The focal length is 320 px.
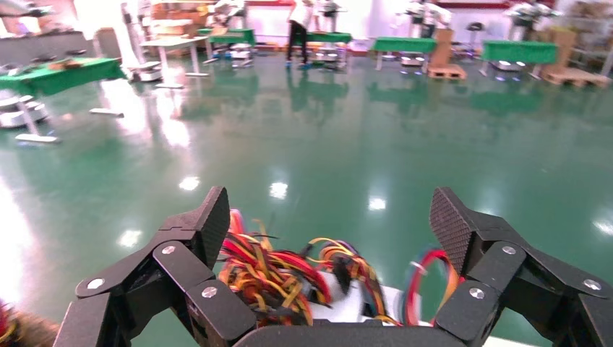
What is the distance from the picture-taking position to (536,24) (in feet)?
14.056
